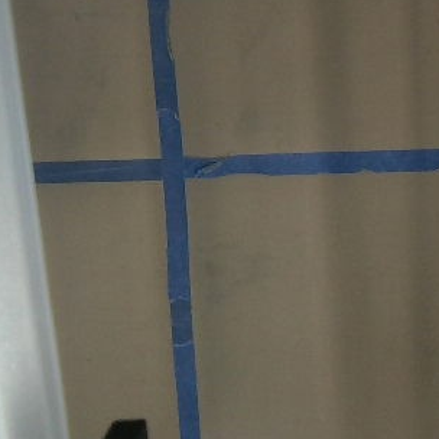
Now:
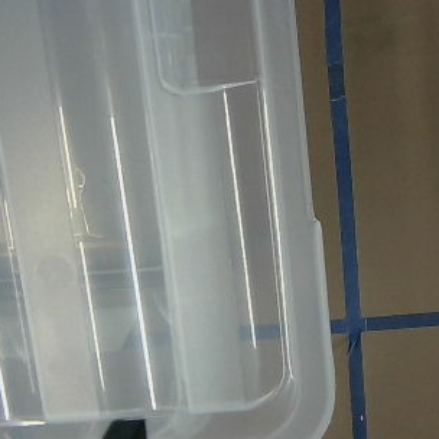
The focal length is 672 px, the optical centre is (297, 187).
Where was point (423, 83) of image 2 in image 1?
[300, 330]
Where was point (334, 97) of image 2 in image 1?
[178, 341]
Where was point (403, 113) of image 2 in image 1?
[272, 367]
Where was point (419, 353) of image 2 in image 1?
out of view
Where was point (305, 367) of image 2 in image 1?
out of view
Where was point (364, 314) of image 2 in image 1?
out of view
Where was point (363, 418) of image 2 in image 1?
out of view
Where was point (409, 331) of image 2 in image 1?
out of view
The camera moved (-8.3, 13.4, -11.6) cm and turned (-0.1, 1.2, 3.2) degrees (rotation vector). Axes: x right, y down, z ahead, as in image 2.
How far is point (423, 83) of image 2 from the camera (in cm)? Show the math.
In image 1: (300, 330)
Lens distortion: small
Corrected for the turn = (300, 330) rotated by (0.1, -1.2, -3.2) degrees = (294, 329)
Parallax in y = 329 - 83 = 246 px
Pixels from centre = 329 - 187 = 142 px
Depth = (focal length * move down - pixels from centre * move ahead) / parallax = (672 * 13.4 - 142 * (-11.6)) / 246 = (9004.8 - (-1647.2)) / 246 = 10652 / 246 = 43.3 cm
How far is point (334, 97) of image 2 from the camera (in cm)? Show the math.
In image 1: (178, 341)
Lens distortion: small
Corrected for the turn = (178, 341) rotated by (0.1, -1.2, -3.2) degrees = (172, 347)
Parallax in y = 347 - 97 = 250 px
Pixels from centre = 347 - 187 = 160 px
Depth = (focal length * move down - pixels from centre * move ahead) / parallax = (672 * 13.4 - 160 * (-11.6)) / 250 = (9004.8 - (-1856)) / 250 = 10860.8 / 250 = 43.4 cm
